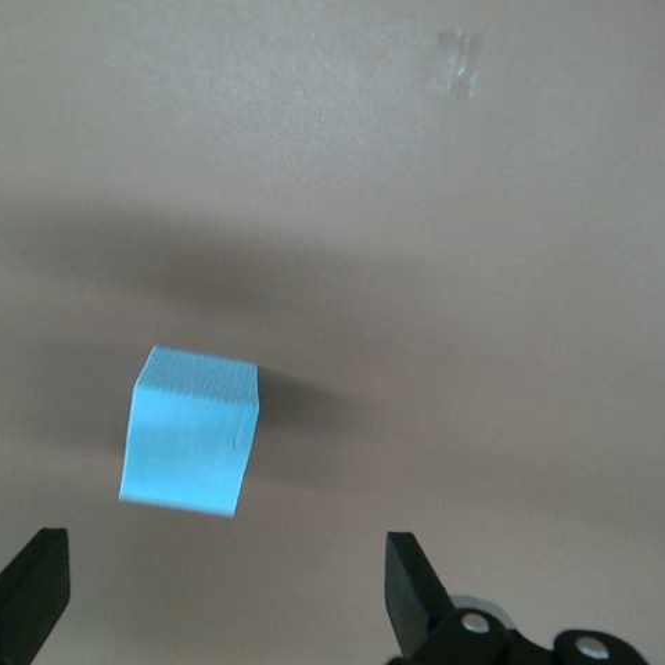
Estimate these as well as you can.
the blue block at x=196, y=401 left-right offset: left by 2.1 cm
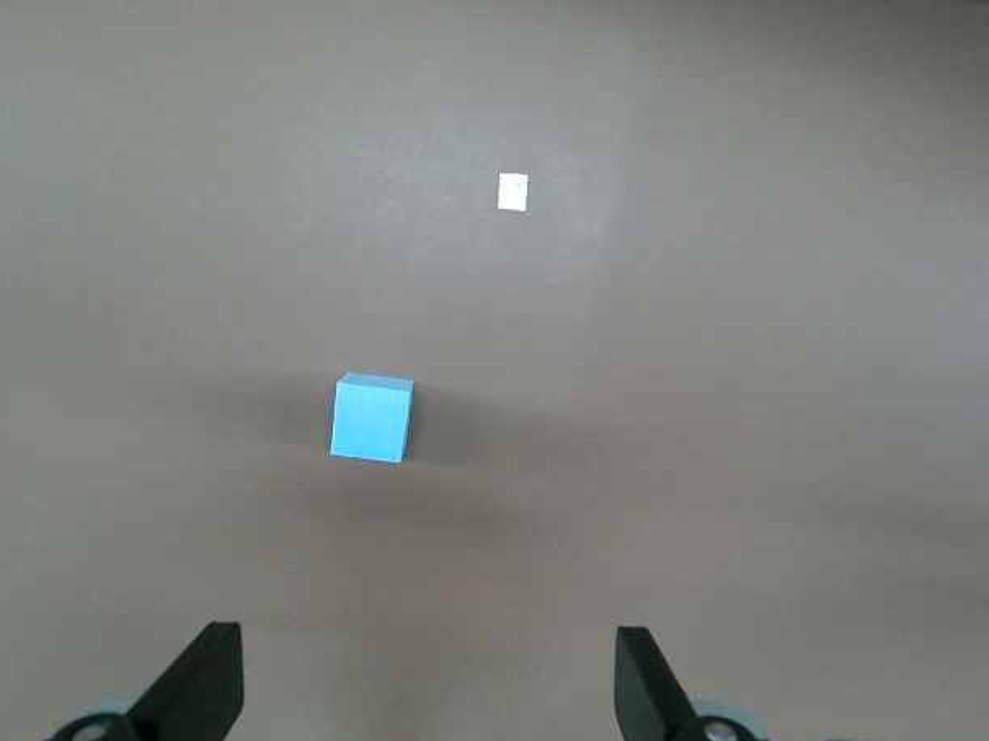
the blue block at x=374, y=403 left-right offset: left by 7.0 cm
